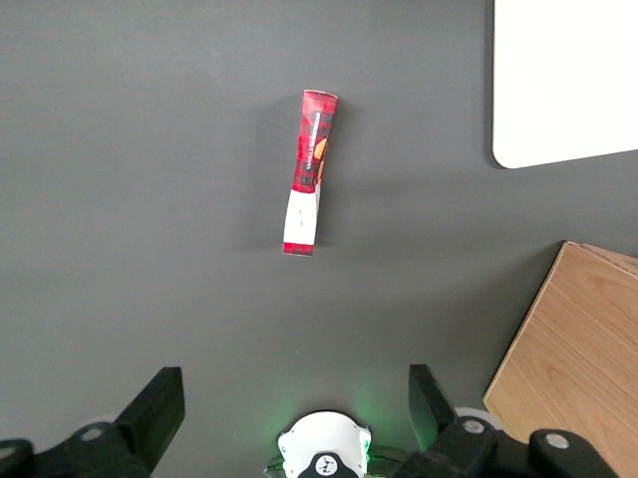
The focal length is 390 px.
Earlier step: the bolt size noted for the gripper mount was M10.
1. What's the distance from my viewpoint to the spot at pixel [354, 186] in centimeters? Roughly is fine. Just the number.
58
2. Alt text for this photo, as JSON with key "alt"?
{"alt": "Wrist camera view of a slim red tartan and white packet on a grey surface, with black gripper fingers at the bottom"}
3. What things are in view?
A red and white tartan packet, a white panel, a wooden block, black gripper fingers and a white device with a green glow are in view on a grey surface.
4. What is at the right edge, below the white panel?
A light wooden block or box
5. Need depth of the box seen at [308, 171] from the camera. (Unit: centimeters) Roughly is fine. Just the number.
47
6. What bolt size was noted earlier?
M10
